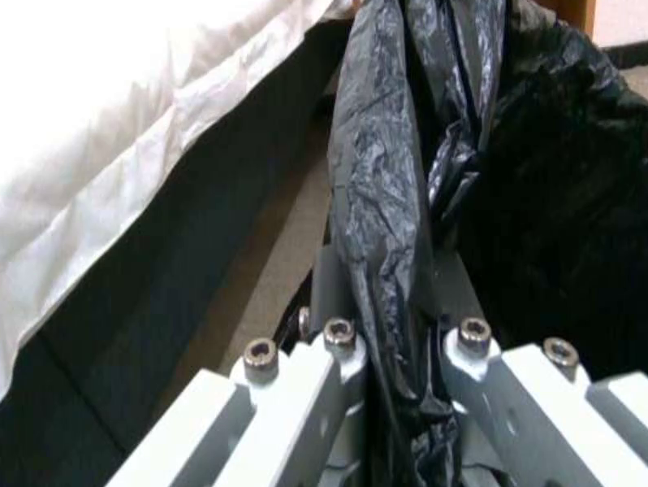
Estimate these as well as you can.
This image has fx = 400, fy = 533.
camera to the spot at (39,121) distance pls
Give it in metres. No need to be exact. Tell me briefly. Estimated at 0.24 m.
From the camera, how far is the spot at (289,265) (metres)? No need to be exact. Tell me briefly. Maybe 0.81 m.
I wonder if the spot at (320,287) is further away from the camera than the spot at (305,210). no
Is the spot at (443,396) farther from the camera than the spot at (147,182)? no
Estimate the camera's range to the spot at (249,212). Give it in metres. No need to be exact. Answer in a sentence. The depth is 0.55 m.
